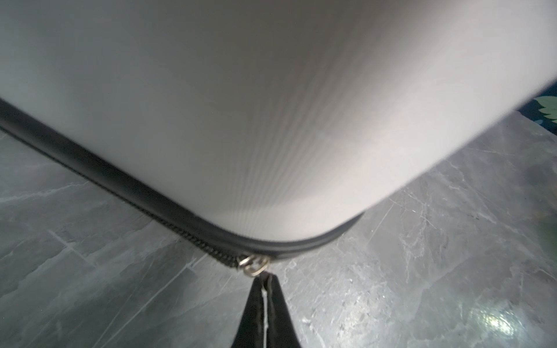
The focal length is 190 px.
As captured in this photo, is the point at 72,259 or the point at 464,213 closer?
the point at 72,259

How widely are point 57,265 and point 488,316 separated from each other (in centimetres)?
38.3

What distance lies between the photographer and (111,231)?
16.7cm

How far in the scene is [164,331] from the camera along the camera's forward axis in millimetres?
143

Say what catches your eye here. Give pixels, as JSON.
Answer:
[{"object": "zipper slider", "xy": [253, 266]}]

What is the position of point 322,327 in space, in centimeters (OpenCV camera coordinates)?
(4.4, 11.7, 16.0)

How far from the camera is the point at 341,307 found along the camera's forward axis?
17.0 centimetres

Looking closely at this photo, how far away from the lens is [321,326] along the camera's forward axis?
6.32 inches

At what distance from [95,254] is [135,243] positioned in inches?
1.14

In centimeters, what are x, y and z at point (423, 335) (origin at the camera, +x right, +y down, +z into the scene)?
(13.5, 13.1, 17.0)

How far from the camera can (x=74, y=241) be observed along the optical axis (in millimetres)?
159

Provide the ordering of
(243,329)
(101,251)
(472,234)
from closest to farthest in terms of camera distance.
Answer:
(243,329) → (101,251) → (472,234)

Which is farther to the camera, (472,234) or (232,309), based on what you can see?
(472,234)

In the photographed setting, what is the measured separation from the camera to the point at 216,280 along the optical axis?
0.536ft

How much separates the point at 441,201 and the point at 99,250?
36.6 centimetres

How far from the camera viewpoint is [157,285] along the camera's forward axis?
155 millimetres

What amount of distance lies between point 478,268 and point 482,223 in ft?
0.201

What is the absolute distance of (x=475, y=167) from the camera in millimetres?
285
